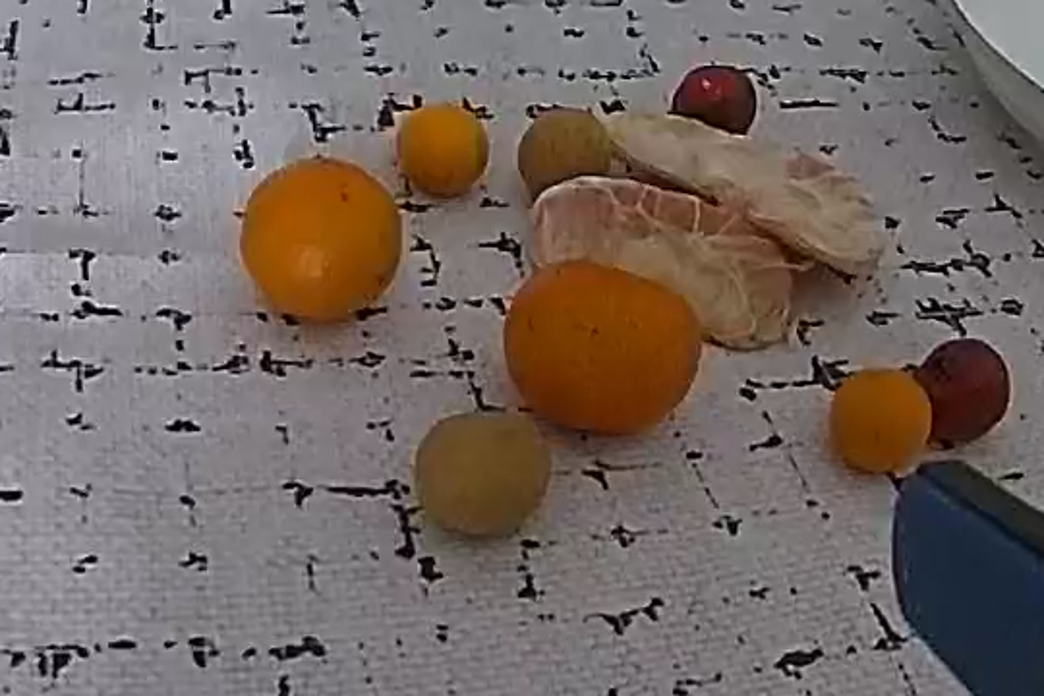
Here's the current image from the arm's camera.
Query: Tell me the width of the larger orange at pixel column 596, row 345 in the real world.
Result: 43 mm
Query: What distance is the larger orange at pixel column 596, row 345 from the camera at?
Result: 300 mm
Query: Could you tell me how far apart the dark red round fruit at pixel column 961, row 372 and the larger orange at pixel column 596, row 345 really are?
Result: 89 mm
